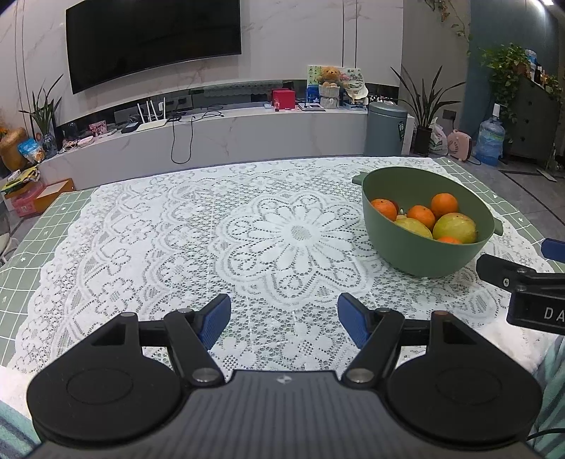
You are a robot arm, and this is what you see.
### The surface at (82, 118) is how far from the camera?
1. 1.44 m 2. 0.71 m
1

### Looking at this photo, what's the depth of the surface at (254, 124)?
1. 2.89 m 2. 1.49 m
2

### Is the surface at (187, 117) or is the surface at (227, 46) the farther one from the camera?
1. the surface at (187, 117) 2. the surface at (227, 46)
1

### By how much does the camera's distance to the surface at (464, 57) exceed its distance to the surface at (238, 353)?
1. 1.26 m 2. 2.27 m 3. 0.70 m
1

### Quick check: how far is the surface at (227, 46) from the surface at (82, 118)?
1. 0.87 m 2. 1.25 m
2

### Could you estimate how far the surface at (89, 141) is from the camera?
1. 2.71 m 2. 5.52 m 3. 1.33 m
3

